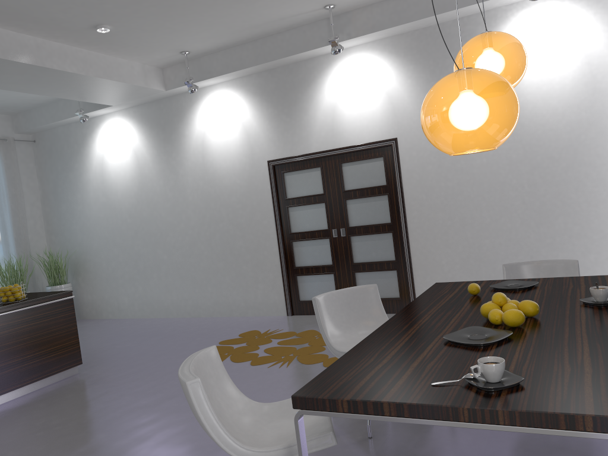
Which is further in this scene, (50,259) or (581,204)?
(50,259)

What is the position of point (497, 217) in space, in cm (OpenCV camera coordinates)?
(207, -12, 565)

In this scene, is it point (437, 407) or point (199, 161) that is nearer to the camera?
point (437, 407)

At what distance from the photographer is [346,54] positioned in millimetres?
6254

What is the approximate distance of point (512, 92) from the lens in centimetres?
186

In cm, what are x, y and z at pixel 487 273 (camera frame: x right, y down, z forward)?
(200, 50, 575)

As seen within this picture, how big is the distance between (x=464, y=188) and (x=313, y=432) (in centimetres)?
422

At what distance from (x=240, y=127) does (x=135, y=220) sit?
2355 mm

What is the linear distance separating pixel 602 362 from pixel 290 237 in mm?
5290

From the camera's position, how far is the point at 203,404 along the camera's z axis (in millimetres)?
2017

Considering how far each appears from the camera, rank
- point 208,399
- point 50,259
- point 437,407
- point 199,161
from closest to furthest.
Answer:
point 437,407 < point 208,399 < point 199,161 < point 50,259

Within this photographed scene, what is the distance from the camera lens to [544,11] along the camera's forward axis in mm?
5263

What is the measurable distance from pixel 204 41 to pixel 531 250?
4.40m

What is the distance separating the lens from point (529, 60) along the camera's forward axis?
5361 millimetres

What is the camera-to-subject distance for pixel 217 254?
7402mm

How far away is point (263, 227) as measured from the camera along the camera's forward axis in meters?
7.00

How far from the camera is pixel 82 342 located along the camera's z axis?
6.89m

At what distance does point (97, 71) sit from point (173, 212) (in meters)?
2.28

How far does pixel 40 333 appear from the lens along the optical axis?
16.4 feet

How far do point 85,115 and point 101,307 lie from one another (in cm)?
309

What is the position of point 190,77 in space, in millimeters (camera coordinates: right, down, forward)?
(-1411, -1878, 6570)

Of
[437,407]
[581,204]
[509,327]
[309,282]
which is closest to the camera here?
[437,407]

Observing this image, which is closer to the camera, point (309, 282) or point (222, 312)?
point (309, 282)
